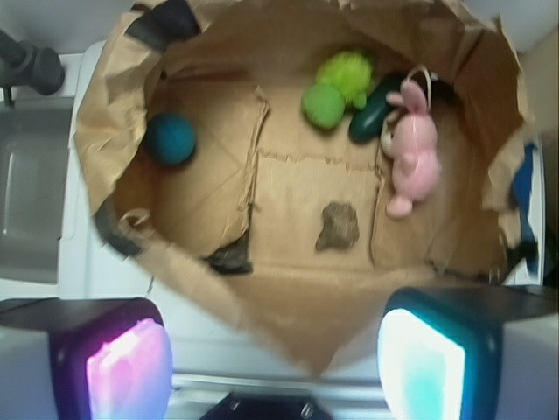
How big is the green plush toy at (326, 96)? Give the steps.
Real size ≈ 6.2 cm
Edges: (303, 112), (371, 67)
Size in the image = √((371 - 303)² + (112 - 67)²) = 82 px
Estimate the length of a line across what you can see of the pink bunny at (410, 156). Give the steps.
Real size ≈ 8.7 cm
Edges: (405, 80), (414, 200)
Size in the image = √((414 - 405)² + (200 - 80)²) = 120 px
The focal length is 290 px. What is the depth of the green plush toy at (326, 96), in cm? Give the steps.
Depth = focal length · real size / size in the image = 290 · 6.2 / 82 = 21.9 cm
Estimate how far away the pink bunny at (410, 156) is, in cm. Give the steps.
Depth = focal length · real size / size in the image = 290 · 8.7 / 120 = 21.0 cm
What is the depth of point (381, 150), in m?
0.243
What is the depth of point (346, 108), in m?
0.250
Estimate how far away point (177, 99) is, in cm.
25.1
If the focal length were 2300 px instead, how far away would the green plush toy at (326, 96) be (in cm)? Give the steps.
Depth = focal length · real size / size in the image = 2300 · 6.2 / 82 = 173.9 cm
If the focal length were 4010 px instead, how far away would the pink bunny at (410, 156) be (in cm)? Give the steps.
Depth = focal length · real size / size in the image = 4010 · 8.7 / 120 = 290.7 cm
